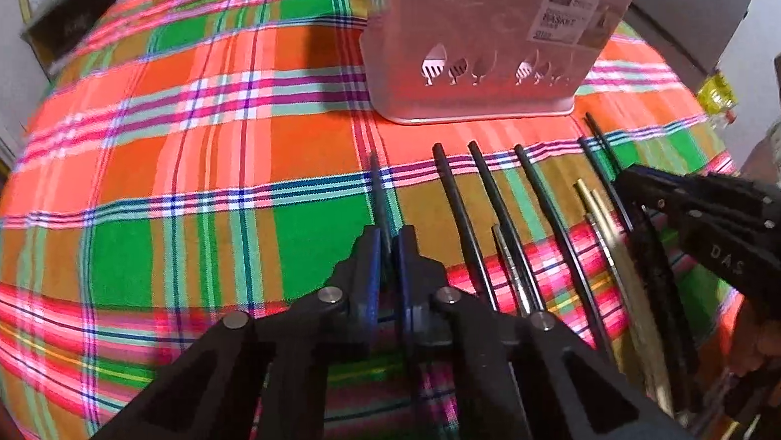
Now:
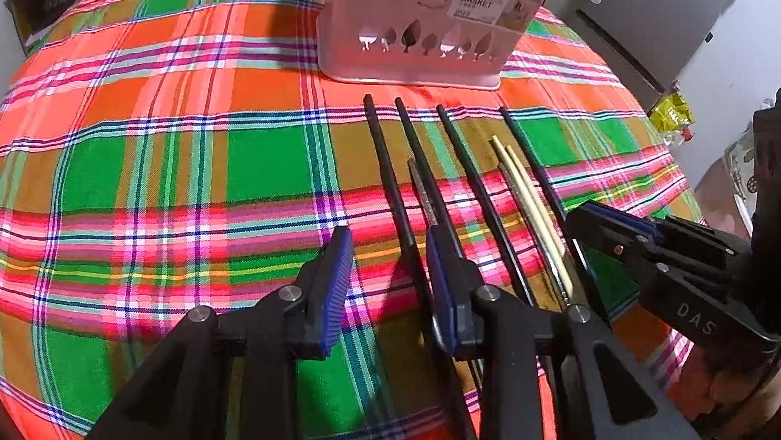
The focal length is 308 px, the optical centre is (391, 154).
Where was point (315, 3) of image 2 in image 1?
[356, 18]
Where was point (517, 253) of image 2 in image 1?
[603, 317]
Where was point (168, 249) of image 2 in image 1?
hidden
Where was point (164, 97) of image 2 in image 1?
[188, 164]
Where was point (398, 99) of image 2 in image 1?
[472, 143]
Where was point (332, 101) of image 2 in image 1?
[395, 155]
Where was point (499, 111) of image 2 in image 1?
[579, 142]
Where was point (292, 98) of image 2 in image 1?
[346, 154]
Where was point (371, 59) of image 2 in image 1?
[437, 94]
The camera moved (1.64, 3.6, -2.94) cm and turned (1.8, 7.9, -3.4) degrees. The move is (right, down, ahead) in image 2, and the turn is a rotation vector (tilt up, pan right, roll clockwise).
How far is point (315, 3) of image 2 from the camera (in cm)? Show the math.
Same point in image 1: (356, 18)
Lens distortion: too large to triangulate
Estimated depth ≈ 24.5 cm
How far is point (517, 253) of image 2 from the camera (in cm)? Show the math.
Same point in image 1: (603, 317)
Lens distortion: too large to triangulate
Estimated depth ≈ 14.7 cm
